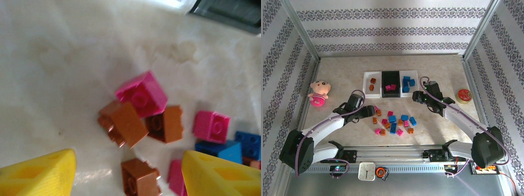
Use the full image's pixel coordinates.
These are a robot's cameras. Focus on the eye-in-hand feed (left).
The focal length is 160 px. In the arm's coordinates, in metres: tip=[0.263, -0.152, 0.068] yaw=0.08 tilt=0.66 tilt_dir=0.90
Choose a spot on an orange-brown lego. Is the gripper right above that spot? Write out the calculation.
Orange-brown lego: at (139, 176)
Spot straight below the gripper: (99, 138)
Error right in the picture ≈ 0.023 m
Error up in the picture ≈ -0.026 m
Picture right, in the arm's axes = (cos(yaw), sin(yaw)) = (cos(0.08), sin(0.08)) = (0.997, 0.080)
Picture up, in the arm's axes = (-sin(yaw), cos(yaw)) = (-0.080, 0.997)
Move = error right × picture right + error up × picture up = 0.023 × (0.997, 0.080) + (-0.026) × (-0.080, 0.997) = (0.025, -0.024) m
Target = tip + move = (0.263, -0.152) + (0.025, -0.024) = (0.288, -0.176) m
Distance to move = √(0.025² + (-0.024)²) = 0.035 m
Lined up (within 0.02 m)? 0.035 ≥ 0.02, so no
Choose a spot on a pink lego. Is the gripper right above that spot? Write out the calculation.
Pink lego: at (142, 94)
Spot straight below the gripper: (99, 138)
Error right in the picture ≈ 0.026 m
Error up in the picture ≈ 0.039 m
Picture right, in the arm's axes = (cos(yaw), sin(yaw)) = (cos(0.08), sin(0.08)) = (0.997, 0.080)
Picture up, in the arm's axes = (-sin(yaw), cos(yaw)) = (-0.080, 0.997)
Move = error right × picture right + error up × picture up = 0.026 × (0.997, 0.080) + 0.039 × (-0.080, 0.997) = (0.023, 0.041) m
Target = tip + move = (0.263, -0.152) + (0.023, 0.041) = (0.286, -0.111) m
Distance to move = √(0.023² + 0.041²) = 0.047 m
Lined up (within 0.02 m)? 0.047 ≥ 0.02, so no
